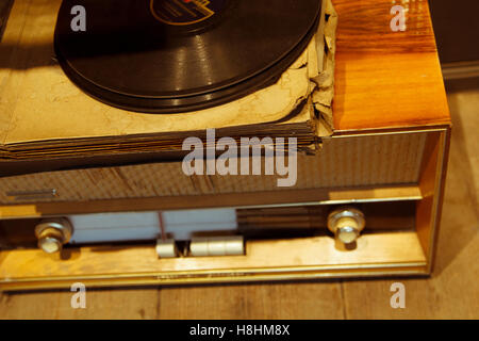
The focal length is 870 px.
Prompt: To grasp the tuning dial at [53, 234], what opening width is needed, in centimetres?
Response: 3.6 centimetres

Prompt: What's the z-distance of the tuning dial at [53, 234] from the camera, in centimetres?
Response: 81.9 centimetres

